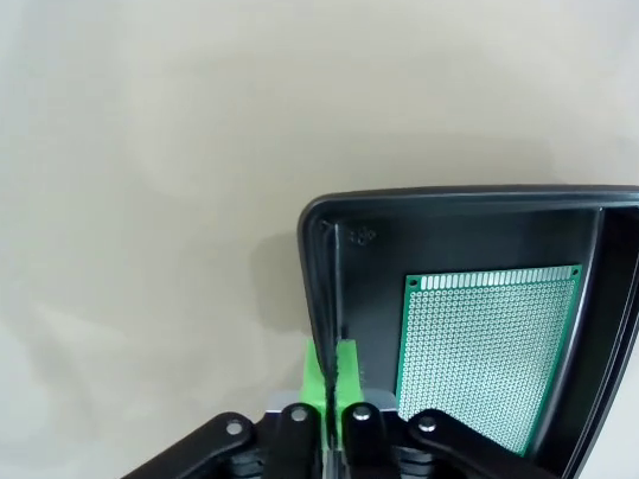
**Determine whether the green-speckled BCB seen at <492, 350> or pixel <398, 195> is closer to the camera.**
pixel <398, 195>

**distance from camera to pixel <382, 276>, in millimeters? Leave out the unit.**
155

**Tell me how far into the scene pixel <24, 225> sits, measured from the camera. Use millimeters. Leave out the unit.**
141

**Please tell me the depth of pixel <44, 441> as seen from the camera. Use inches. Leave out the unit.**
7.1

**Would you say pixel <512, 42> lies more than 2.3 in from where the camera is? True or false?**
true

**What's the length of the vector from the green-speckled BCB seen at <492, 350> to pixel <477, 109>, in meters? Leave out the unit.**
0.102

